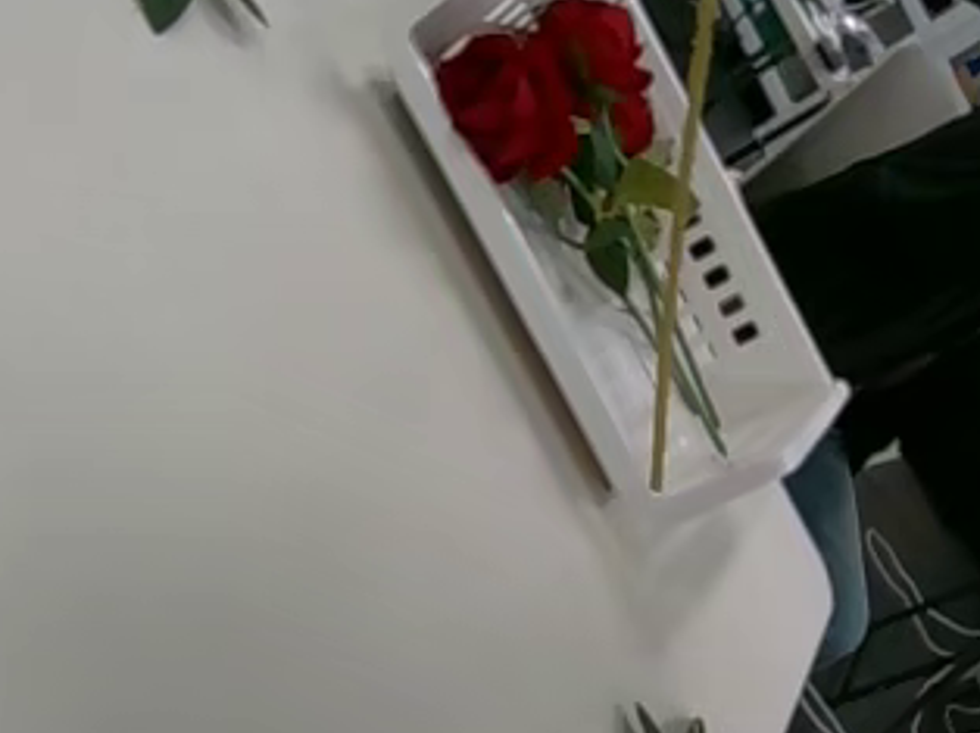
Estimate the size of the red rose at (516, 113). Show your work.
True size ~ 9.2 cm
Edges: (477, 35), (548, 177)
Size in the image = sqrt((548 - 477)**2 + (177 - 35)**2) = 159 px
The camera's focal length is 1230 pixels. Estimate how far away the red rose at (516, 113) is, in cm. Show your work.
Depth = focal length * true size / size in the image = 1230 * 9.2 / 159 = 71.2 cm
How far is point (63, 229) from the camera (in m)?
0.479
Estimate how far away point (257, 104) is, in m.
0.636
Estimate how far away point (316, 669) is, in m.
0.499
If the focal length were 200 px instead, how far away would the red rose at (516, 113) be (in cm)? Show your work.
Depth = focal length * true size / size in the image = 200 * 9.2 / 159 = 11.6 cm
